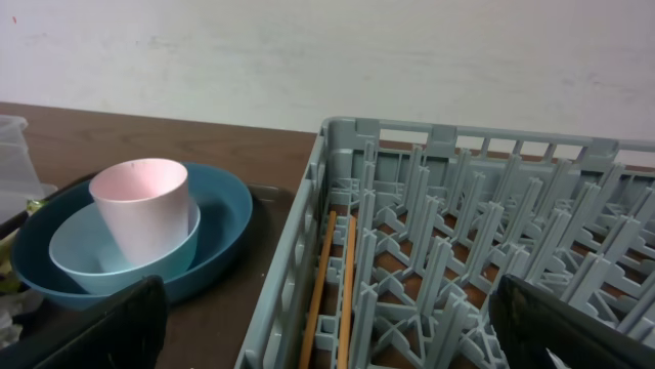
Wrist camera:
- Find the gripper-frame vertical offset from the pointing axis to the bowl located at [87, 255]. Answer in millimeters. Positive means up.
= -108
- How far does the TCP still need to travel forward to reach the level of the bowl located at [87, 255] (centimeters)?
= 16.5
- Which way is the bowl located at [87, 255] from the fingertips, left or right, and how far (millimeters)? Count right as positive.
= -211
